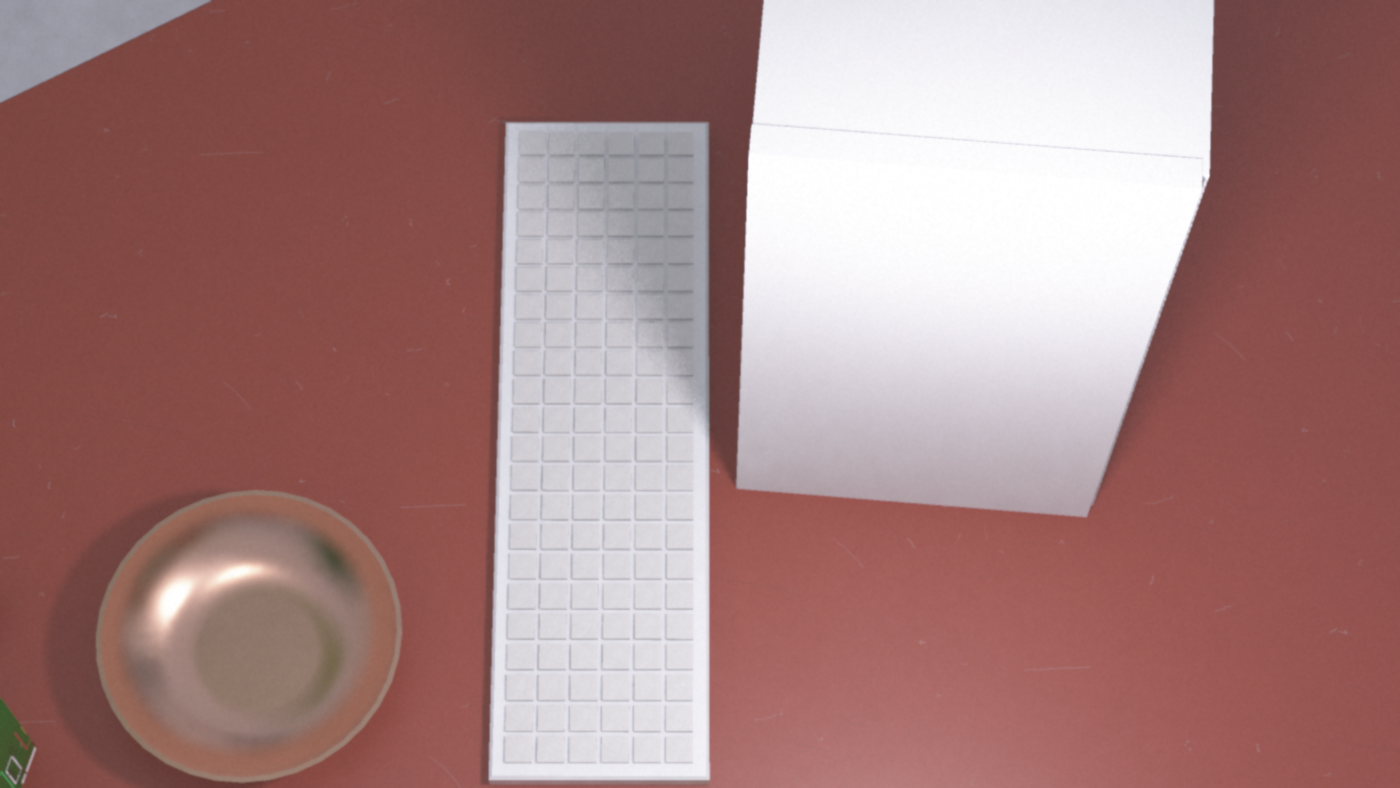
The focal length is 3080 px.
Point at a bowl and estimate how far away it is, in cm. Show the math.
Location: (248, 636)
Opposite edges: (96, 636), (401, 636)
Size in the image = 401 - 96 = 305 px
Actual size ≈ 18.0 cm
Depth = focal length · actual size / size in the image = 3080 · 18.0 / 305 = 181.8 cm
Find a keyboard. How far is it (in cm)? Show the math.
Location: (603, 457)
Opposite edges: (497, 452), (708, 452)
Size in the image = 708 - 497 = 211 px
Actual size ≈ 13.0 cm
Depth = focal length · actual size / size in the image = 3080 · 13.0 / 211 = 189.8 cm
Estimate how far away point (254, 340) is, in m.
1.936
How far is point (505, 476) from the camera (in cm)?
188.7
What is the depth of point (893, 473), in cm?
185.2
